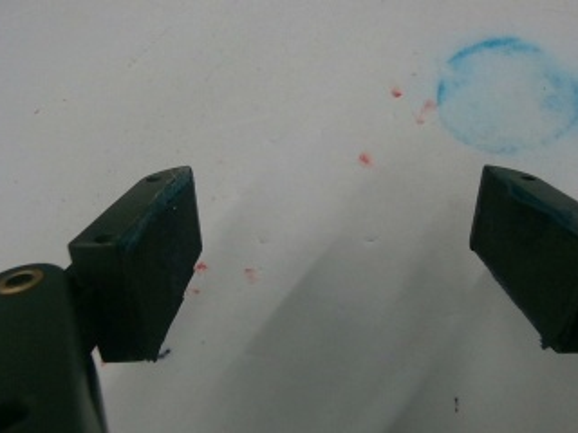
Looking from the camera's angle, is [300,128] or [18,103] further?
[18,103]

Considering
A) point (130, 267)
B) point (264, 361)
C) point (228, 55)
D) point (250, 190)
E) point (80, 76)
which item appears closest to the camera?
point (130, 267)

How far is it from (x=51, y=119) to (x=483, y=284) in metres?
0.201

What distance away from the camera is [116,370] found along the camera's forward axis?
13.1cm

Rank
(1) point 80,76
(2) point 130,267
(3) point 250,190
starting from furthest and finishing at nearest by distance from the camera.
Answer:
1. (1) point 80,76
2. (3) point 250,190
3. (2) point 130,267

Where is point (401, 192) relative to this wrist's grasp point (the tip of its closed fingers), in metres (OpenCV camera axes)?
(0.025, -0.003, 0.019)

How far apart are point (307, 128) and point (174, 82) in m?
0.073

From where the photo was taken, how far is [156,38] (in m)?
0.197

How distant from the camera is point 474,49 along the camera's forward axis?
0.457 feet

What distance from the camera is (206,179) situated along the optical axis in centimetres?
15.2

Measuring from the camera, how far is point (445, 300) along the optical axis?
0.109 meters

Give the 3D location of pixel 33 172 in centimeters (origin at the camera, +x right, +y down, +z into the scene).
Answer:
(-11.4, -2.0, 18.3)

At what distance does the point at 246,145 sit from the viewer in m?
0.153

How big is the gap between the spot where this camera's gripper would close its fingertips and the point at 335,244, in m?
0.023

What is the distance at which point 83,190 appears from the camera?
0.554ft

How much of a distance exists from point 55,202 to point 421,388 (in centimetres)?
15.9

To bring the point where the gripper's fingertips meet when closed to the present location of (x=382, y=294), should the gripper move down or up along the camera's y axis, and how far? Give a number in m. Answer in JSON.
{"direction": "down", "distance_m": 0.028}

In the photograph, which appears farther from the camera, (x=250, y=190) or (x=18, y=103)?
(x=18, y=103)

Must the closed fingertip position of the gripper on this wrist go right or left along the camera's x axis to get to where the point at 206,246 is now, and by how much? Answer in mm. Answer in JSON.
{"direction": "left", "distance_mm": 41}

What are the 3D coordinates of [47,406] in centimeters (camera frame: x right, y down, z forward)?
(-3.0, 2.4, 5.1)

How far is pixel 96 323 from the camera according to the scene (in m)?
0.078

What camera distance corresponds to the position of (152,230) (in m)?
0.083

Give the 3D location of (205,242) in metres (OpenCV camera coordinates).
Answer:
(-0.029, 0.009, 0.141)

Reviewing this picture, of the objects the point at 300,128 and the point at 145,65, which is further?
the point at 145,65

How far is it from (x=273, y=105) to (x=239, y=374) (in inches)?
3.93

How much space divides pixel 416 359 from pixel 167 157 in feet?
0.393

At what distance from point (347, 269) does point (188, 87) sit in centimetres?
11.1
